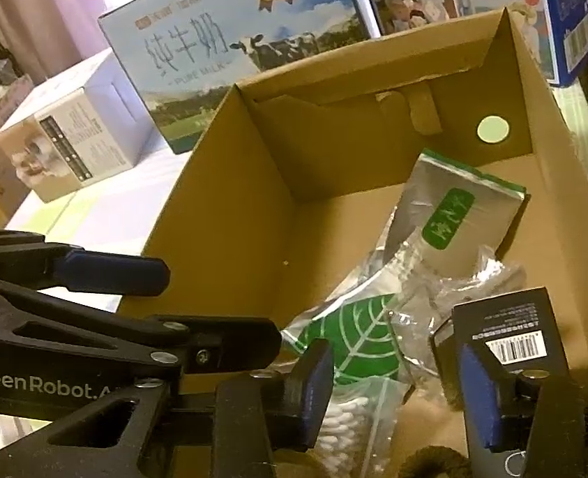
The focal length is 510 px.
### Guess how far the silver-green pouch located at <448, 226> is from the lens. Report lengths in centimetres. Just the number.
31.7

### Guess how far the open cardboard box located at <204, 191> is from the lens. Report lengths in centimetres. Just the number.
32.6

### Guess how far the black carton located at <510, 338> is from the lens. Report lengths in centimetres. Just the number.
19.5

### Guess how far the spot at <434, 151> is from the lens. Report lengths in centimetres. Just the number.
39.1

